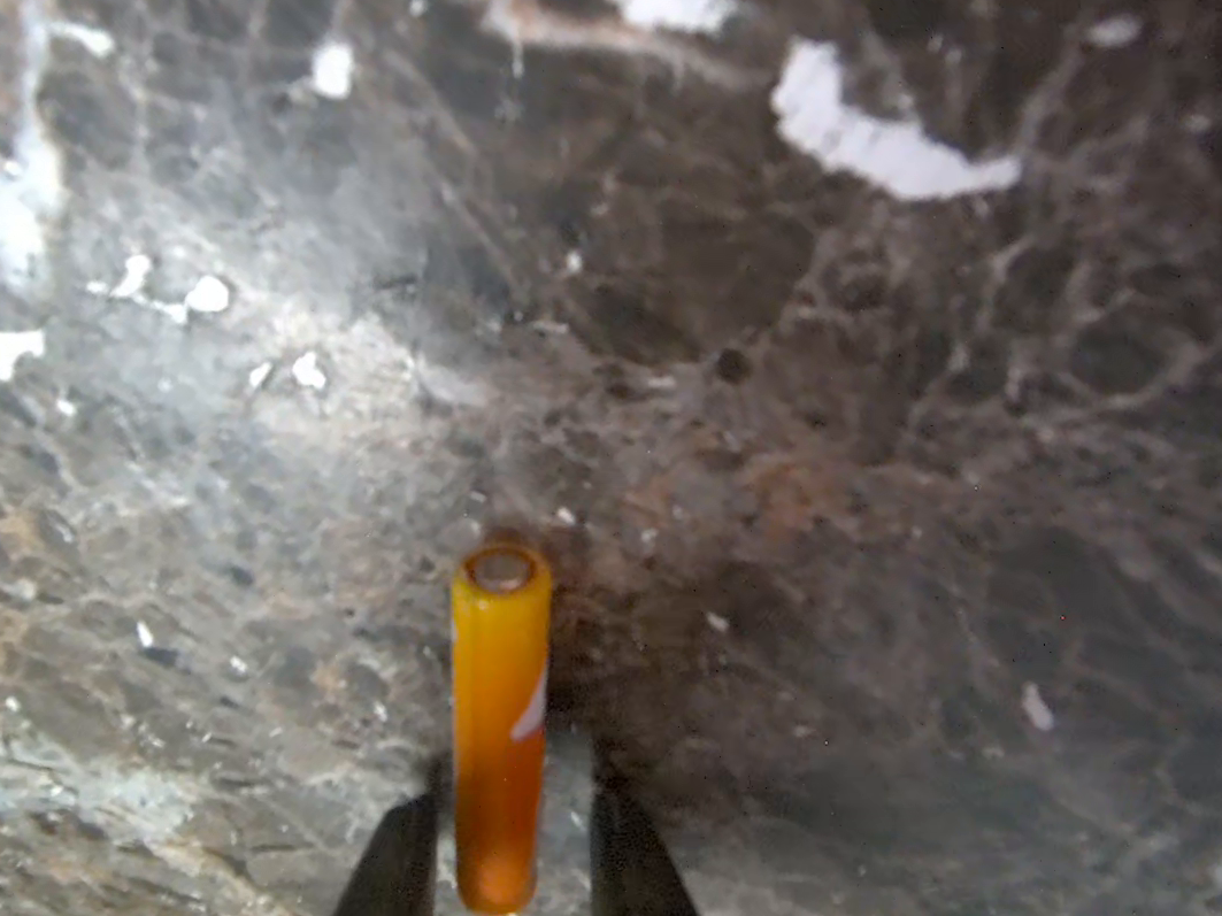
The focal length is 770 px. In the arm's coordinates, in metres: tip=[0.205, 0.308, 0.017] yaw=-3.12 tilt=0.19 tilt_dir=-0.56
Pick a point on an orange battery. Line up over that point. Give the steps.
Orange battery: at (505, 584)
Where the gripper would land: (499, 847)
Gap right in the image ≈ 0.001 m
Gap up in the image ≈ 0.037 m
Image right, in the arm's axes = (cos(yaw), sin(yaw)) = (cos(-3.12), sin(-3.12)) = (-1.000, -0.022)
Image up, in the arm's axes = (-sin(yaw), cos(yaw)) = (0.022, -1.000)
Move = gap right × image right + gap up × image up = 0.001 × (-1.000, -0.022) + 0.037 × (0.022, -1.000) = (0.000, -0.037) m
Goal = tip + move = (0.205, 0.308) + (0.000, -0.037) = (0.205, 0.271) m
Length of the move = √(0.000² + (-0.037)²) = 0.037 m
Already lined up (within 0.02 m)? 0.037 ≥ 0.02, so no
